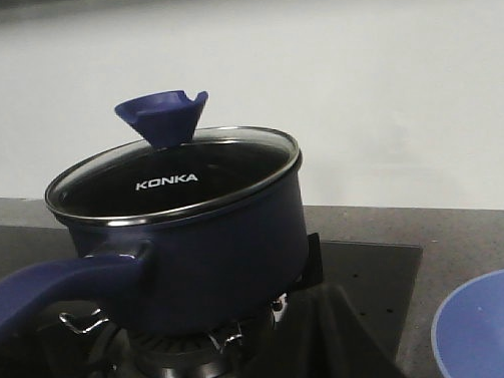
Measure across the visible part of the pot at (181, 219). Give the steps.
True size ≈ 15.9 cm
Opposite edges: (144, 96), (152, 333)
Apparent size = √((152 − 144)² + (333 − 96)²) = 237 px
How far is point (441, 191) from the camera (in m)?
0.585
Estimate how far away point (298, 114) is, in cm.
59.1
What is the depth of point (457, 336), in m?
0.312
